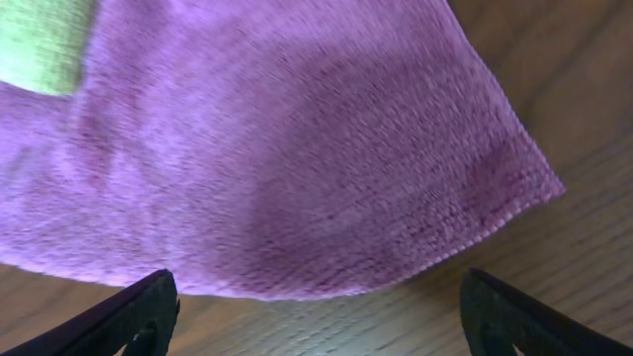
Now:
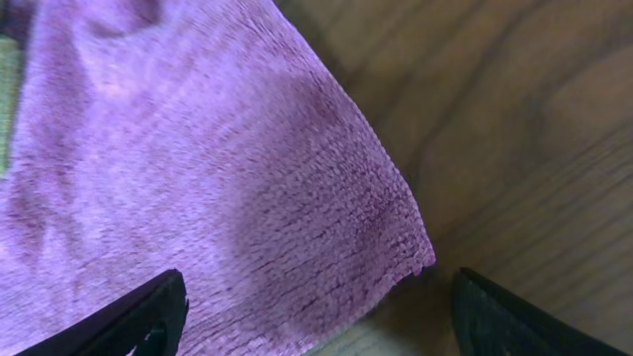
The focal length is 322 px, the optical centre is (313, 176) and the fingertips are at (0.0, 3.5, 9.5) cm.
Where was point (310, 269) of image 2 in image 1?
[419, 201]
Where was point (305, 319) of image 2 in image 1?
[416, 245]
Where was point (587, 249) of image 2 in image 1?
out of view
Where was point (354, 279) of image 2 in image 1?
[468, 209]
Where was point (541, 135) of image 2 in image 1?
out of view
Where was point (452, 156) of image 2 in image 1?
[567, 104]
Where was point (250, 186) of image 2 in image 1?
[357, 119]
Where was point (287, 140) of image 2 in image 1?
[398, 78]
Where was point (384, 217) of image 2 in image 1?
[498, 155]
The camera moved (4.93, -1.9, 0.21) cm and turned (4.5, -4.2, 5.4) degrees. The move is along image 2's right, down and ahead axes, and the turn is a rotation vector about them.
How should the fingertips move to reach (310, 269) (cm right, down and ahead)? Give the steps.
Same point in image 1: (419, 201)
Lens distortion: small
With the camera's turn undone = (419, 201) rotated by (-4.5, 4.2, -5.4) degrees = (450, 216)
Shift in x = 450 - 310 = 140 px
Pixels from centre = 450 - 313 = 137 px
Depth = (focal length * move right - pixels from centre * move ahead) / shift = (322 * 4.93 - 137 * 0.21) / 140 = (1587.46 - 28.77) / 140 = 1558.69 / 140 = 11.1 cm
Right of the camera = (x - centre x) * depth / focal length = (310 - 313) * 11.1 / 322 = -0.1 cm
Down from the camera = (y - centre y) * depth / focal length = (269 - 176) * 11.1 / 322 = 3.2 cm
From the fingertips = (right, down, depth) - fingertips = (-0.1, 3.2, 11.1) - (0.0, 3.5, 9.5) = (-0.1, -0.3, 1.6) cm
Between the fingers? no
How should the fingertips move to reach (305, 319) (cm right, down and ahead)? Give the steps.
Same point in image 1: (416, 245)
Lens distortion: small
With the camera's turn undone = (416, 245) rotated by (-4.5, 4.2, -5.4) degrees = (453, 263)
Shift in x = 453 - 305 = 148 px
Pixels from centre = 453 - 313 = 140 px
Depth = (focal length * move right - pixels from centre * move ahead) / shift = (322 * 4.93 - 140 * 0.21) / 148 = (1587.46 - 29.4) / 148 = 1558.06 / 148 = 10.5 cm
Right of the camera = (x - centre x) * depth / focal length = (305 - 313) * 10.5 / 322 = -0.3 cm
Down from the camera = (y - centre y) * depth / focal length = (319 - 176) * 10.5 / 322 = 4.7 cm
From the fingertips = (right, down, depth) - fingertips = (-0.3, 4.7, 10.5) - (0.0, 3.5, 9.5) = (-0.3, 1.2, 1.0) cm
Between the fingers? maybe
